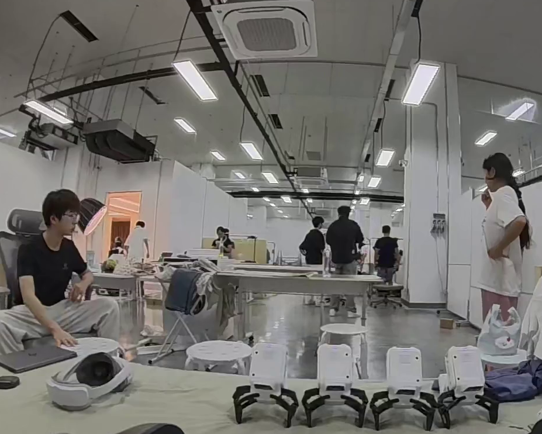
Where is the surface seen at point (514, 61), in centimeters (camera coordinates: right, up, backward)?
(460.8, 342.4, -504.1)

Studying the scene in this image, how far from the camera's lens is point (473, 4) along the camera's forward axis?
160.12 inches

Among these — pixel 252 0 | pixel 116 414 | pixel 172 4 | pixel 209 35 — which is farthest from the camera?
pixel 172 4

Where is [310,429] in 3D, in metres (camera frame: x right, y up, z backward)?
(0.068, -0.484, -0.657)

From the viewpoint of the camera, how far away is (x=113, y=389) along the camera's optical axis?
2.704 feet

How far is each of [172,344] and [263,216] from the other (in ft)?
19.422

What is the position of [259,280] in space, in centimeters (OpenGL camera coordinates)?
(-9.4, -46.0, -243.2)

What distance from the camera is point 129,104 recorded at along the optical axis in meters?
7.493

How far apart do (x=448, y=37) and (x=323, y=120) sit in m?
3.660

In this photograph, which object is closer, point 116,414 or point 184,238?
point 116,414

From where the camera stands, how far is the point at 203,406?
0.782 meters

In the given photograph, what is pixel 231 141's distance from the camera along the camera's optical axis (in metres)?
8.832

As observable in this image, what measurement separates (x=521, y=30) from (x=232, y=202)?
749.1 centimetres

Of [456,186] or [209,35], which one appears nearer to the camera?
[209,35]

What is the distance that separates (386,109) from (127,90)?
19.489 feet

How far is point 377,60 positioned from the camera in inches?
246.46

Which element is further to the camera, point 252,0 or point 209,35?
point 209,35

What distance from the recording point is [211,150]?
351.73 inches

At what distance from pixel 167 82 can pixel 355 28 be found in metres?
4.142

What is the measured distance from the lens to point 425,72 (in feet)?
12.658

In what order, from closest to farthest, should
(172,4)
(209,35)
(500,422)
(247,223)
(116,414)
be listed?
(500,422) < (116,414) < (209,35) < (172,4) < (247,223)

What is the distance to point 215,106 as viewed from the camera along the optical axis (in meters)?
7.702

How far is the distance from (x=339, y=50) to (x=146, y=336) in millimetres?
6036
